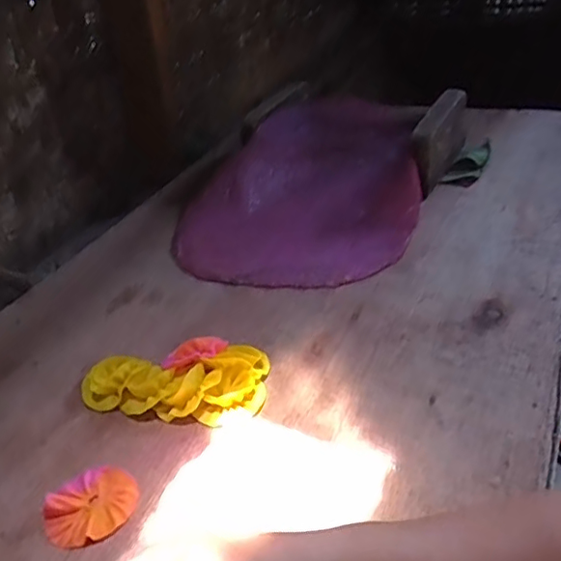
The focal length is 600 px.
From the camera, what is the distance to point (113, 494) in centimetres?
49.6

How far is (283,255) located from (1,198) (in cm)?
47.7

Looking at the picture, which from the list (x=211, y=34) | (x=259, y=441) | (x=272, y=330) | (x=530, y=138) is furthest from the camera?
(x=211, y=34)

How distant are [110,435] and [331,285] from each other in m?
0.313

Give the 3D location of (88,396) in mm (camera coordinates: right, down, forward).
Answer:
(-190, 115, 590)

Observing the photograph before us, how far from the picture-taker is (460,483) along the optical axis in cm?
47.5

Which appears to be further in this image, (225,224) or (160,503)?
(225,224)

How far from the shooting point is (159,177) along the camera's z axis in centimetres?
118.3

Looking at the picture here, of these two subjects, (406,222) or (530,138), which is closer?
(406,222)

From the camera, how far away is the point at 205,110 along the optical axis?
1537 millimetres

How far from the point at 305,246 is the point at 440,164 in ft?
0.810

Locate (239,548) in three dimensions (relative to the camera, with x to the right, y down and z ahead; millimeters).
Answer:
(-20, 132, 292)

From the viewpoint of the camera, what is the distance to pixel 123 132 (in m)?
1.096

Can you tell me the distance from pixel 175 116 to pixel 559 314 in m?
0.823

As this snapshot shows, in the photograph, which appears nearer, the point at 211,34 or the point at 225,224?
the point at 225,224

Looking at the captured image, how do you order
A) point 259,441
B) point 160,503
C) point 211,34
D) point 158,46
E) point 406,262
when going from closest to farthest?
point 160,503
point 259,441
point 406,262
point 158,46
point 211,34

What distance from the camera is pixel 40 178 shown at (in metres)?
0.992

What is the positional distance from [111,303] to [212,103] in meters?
0.905

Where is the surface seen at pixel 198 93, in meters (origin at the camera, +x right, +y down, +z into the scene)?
(-0.205, -0.467, 1.484)

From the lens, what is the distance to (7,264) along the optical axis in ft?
3.132

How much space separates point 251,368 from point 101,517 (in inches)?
7.42

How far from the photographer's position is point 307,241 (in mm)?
776

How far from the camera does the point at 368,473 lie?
1.665 feet
